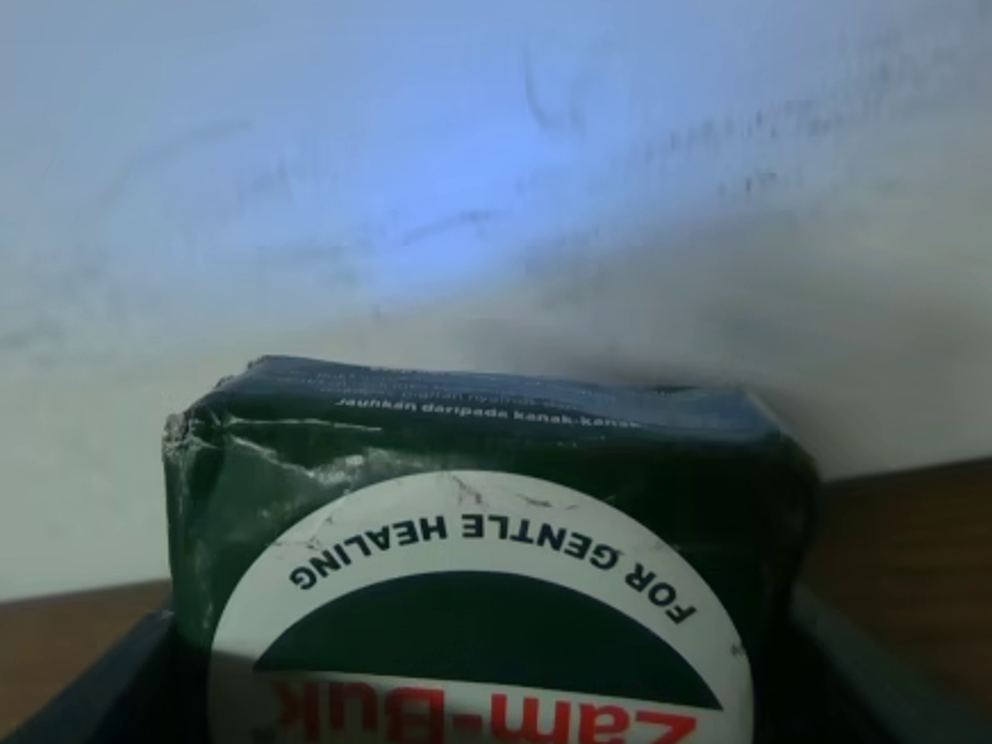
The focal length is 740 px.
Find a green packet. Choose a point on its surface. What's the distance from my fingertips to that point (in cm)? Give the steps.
Where the fingertips would meet: pixel (444, 632), depth ≈ 9.5 cm
Green packet: pixel (485, 554), depth ≈ 7.1 cm
Forward = object depth - fingertip depth = 7.1 - 9.5 = -2.4 cm
Right of the fingertips ≈ 0.4 cm
Down from the fingertips ≈ -1.6 cm
Distance = √(forward² + right² + down²) = √((-2.4)² + 0.4² + (-1.6)²) = 2.9 cm
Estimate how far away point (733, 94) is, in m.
0.155
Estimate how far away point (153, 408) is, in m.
0.237
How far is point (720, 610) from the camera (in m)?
0.071
